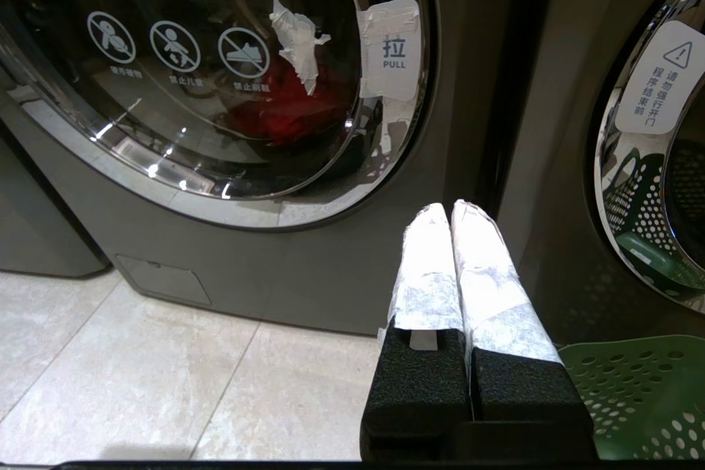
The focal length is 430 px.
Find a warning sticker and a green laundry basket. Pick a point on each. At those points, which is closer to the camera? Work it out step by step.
Warning sticker: at (678, 55), depth ≈ 34.7 cm
Green laundry basket: at (678, 401), depth ≈ 59.2 cm
Comparison: 34.7 < 59.2
Answer: warning sticker
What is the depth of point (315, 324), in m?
0.846
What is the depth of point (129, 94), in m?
0.522
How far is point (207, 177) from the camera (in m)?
0.592
